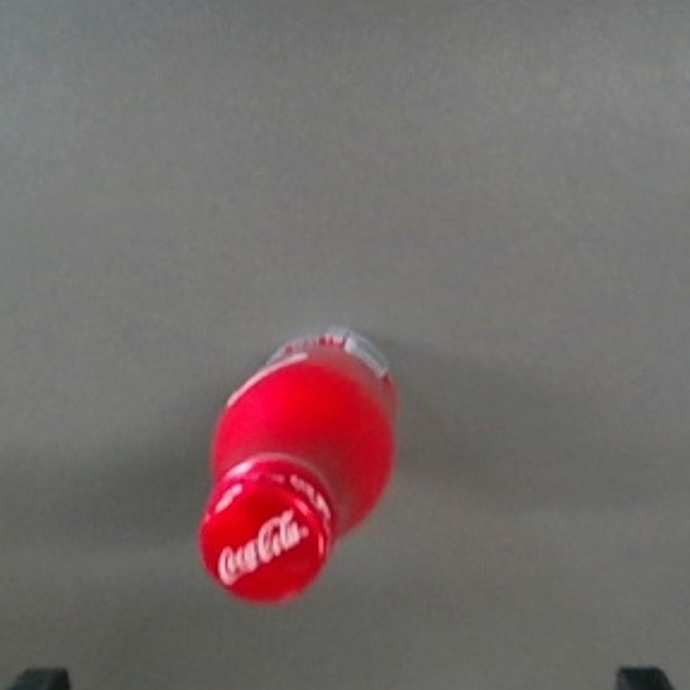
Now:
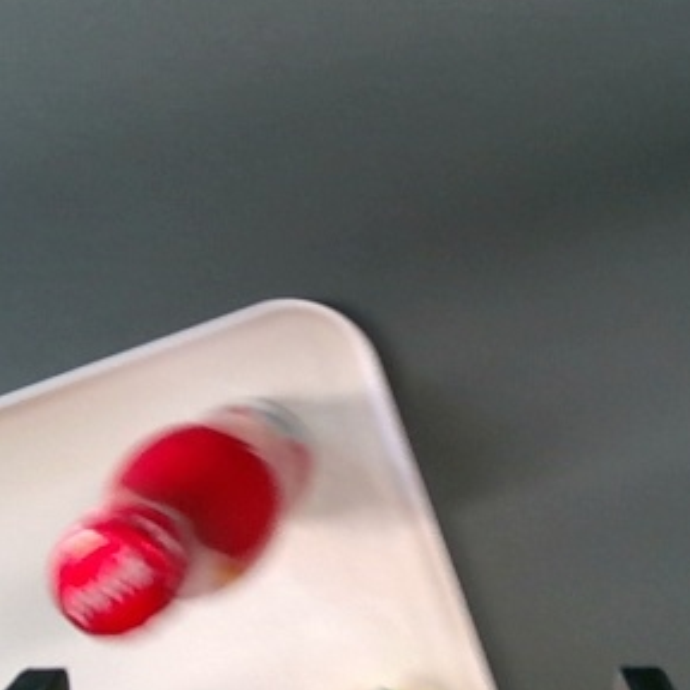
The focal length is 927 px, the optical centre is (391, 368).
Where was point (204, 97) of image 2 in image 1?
out of view
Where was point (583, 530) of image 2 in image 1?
out of view
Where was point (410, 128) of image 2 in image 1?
out of view
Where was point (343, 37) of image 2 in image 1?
out of view
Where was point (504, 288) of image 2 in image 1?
out of view
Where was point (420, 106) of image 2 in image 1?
out of view
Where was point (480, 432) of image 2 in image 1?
out of view
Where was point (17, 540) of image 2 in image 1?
out of view
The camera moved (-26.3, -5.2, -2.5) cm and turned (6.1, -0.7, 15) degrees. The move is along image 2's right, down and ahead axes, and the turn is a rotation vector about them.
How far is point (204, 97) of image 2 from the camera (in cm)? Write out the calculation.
In image 1: out of view, so can't triangulate
Depth by eye ≈ 37.5 cm
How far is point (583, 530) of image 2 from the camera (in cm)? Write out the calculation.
In image 1: out of view, so can't triangulate
Depth by eye ≈ 37.8 cm
